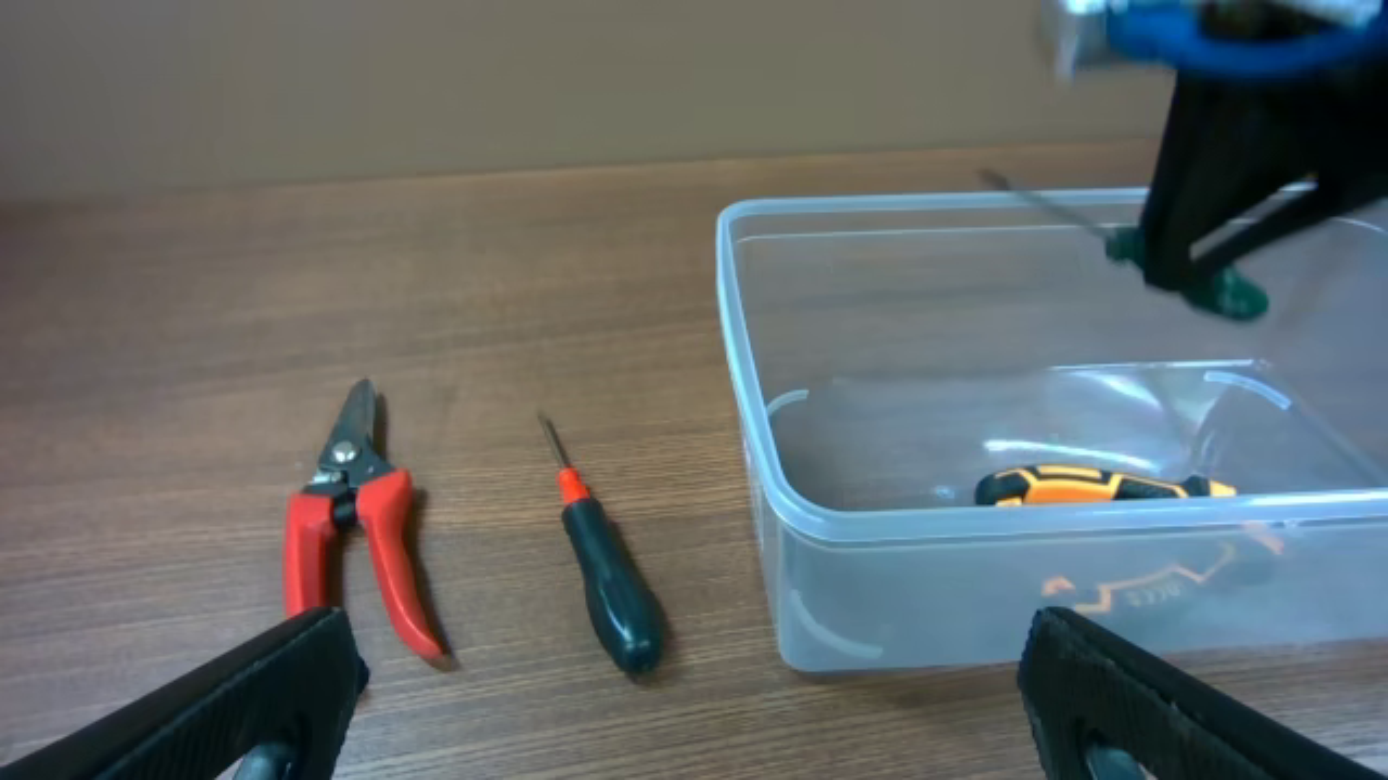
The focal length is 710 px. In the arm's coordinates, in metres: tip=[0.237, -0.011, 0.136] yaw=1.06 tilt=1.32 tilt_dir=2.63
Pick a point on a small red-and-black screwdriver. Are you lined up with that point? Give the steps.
Small red-and-black screwdriver: at (603, 586)
Where the gripper would land, going straight down: below the picture
Error right in the picture ≈ -0.034 m
Error up in the picture ≈ 0.099 m
Picture right, in the arm's axes = (cos(yaw), sin(yaw)) = (cos(1.06), sin(1.06)) = (0.489, 0.872)
Picture up, in the arm's axes = (-sin(yaw), cos(yaw)) = (-0.872, 0.489)
Move = error right × picture right + error up × picture up = -0.034 × (0.489, 0.872) + 0.099 × (-0.872, 0.489) = (-0.103, 0.019) m
New position = tip + move = (0.237, -0.011) + (-0.103, 0.019) = (0.134, 0.008) m
Length of the move = √((-0.103)² + 0.019²) = 0.105 m
Lined up (within 0.02 m)? 0.105 ≥ 0.02, so no
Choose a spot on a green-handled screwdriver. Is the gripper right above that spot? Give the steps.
Green-handled screwdriver: at (1222, 293)
Where the gripper would land, going straight down: below the picture
Error right in the picture ≈ 0.201 m
Error up in the picture ≈ 0.177 m
Picture right, in the arm's axes = (cos(yaw), sin(yaw)) = (cos(1.06), sin(1.06)) = (0.489, 0.872)
Picture up, in the arm's axes = (-sin(yaw), cos(yaw)) = (-0.872, 0.489)
Move = error right × picture right + error up × picture up = 0.201 × (0.489, 0.872) + 0.177 × (-0.872, 0.489) = (-0.056, 0.262) m
New position = tip + move = (0.237, -0.011) + (-0.056, 0.262) = (0.181, 0.251) m
Length of the move = √((-0.056)² + 0.262²) = 0.268 m
Lined up (within 0.02 m)? 0.268 ≥ 0.02, so no
